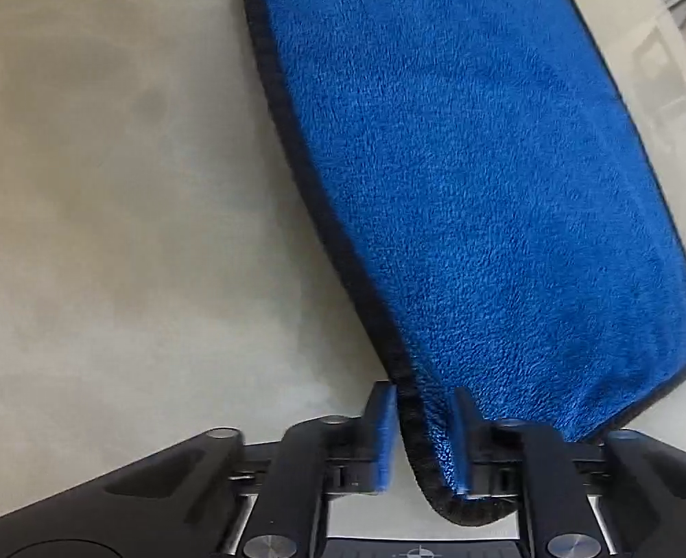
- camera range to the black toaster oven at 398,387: not in this picture
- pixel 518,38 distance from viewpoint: 25.4 cm
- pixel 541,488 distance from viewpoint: 6.8 cm
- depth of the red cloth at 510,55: not in frame
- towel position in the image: 477,169
